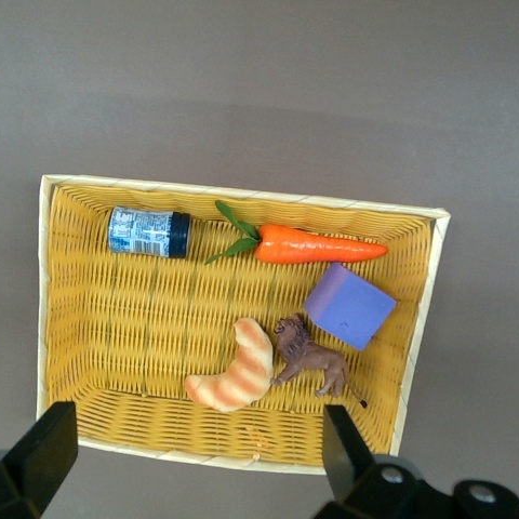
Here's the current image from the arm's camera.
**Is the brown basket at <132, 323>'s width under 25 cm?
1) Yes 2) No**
2

